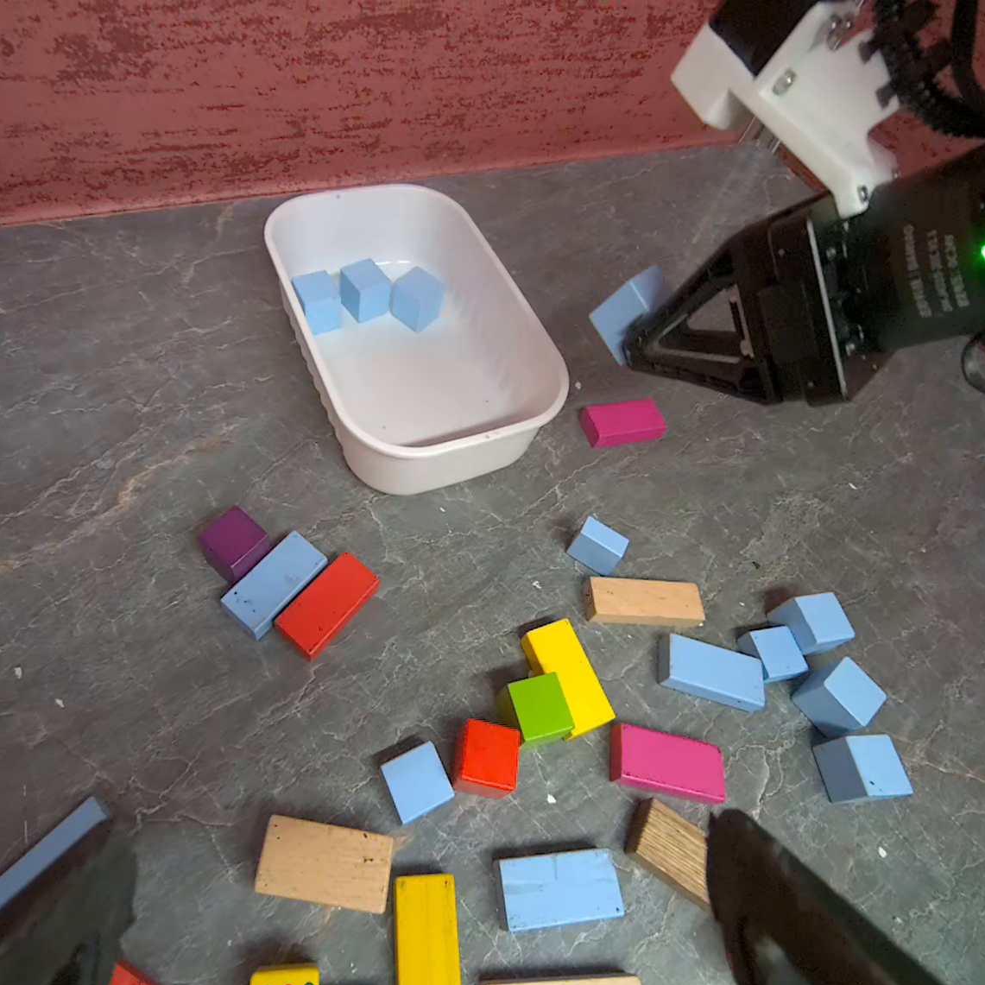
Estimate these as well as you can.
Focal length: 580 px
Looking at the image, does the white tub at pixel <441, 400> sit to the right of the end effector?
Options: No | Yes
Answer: Yes
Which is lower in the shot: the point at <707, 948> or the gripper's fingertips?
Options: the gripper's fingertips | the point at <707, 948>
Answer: the point at <707, 948>
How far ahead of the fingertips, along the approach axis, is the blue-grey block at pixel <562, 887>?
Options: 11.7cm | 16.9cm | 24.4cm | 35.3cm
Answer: 11.7cm
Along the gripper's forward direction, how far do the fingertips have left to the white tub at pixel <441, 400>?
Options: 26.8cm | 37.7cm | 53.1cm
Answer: 37.7cm
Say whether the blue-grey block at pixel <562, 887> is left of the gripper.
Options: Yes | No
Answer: No
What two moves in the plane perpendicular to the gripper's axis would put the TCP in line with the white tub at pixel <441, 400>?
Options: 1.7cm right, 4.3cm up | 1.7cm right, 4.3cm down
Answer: 1.7cm right, 4.3cm down
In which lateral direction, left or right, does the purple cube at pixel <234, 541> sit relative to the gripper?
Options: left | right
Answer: left
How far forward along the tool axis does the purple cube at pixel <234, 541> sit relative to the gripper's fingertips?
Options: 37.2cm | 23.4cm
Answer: 23.4cm
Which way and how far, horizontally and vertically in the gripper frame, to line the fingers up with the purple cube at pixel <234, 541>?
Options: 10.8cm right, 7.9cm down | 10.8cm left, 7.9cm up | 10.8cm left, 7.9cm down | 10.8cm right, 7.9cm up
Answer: 10.8cm left, 7.9cm down
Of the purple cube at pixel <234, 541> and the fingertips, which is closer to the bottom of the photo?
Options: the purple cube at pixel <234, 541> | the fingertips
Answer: the fingertips
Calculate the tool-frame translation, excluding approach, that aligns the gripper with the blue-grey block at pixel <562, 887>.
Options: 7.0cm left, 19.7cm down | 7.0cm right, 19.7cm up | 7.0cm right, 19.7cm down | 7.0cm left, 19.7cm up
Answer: 7.0cm right, 19.7cm down
